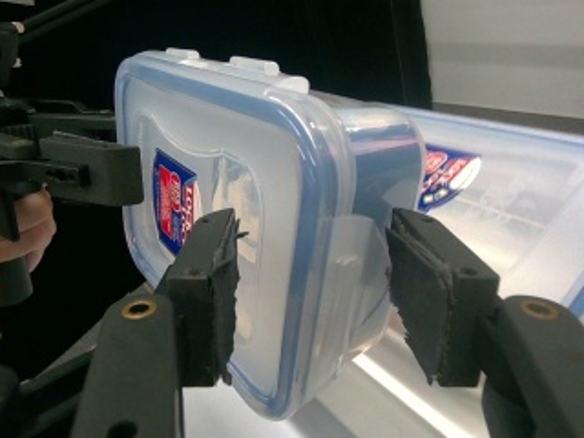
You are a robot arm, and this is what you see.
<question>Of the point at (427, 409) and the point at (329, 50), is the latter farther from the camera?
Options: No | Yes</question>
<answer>Yes</answer>
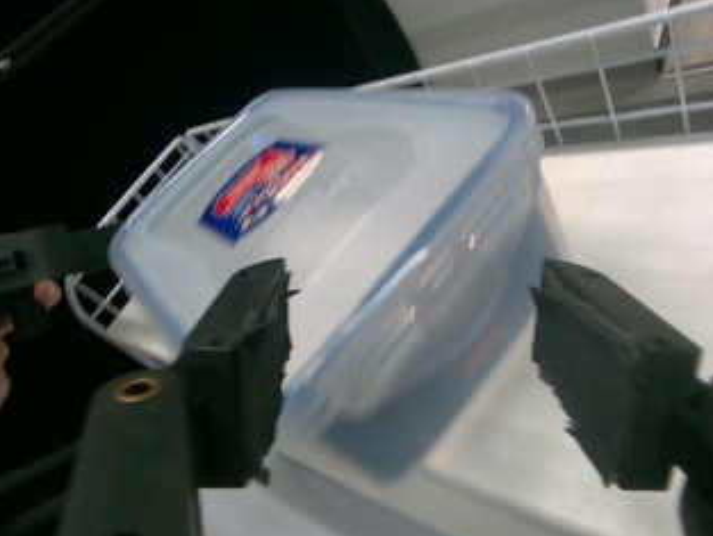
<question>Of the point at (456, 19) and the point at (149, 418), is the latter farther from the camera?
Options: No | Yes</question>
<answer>No</answer>
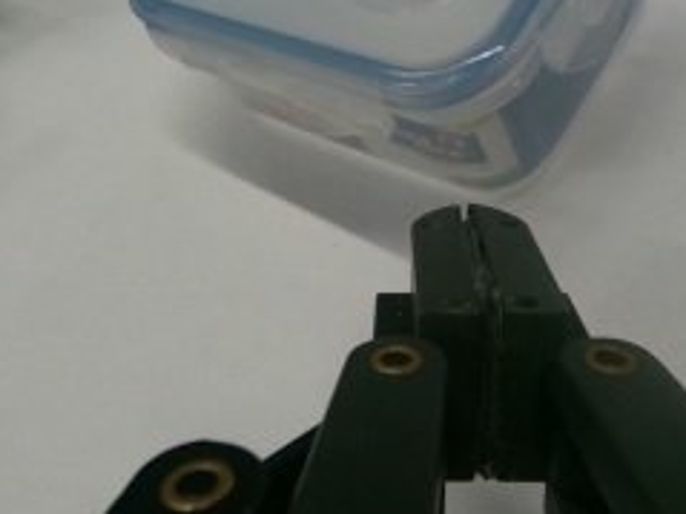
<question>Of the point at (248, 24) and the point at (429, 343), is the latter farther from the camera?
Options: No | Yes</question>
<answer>No</answer>
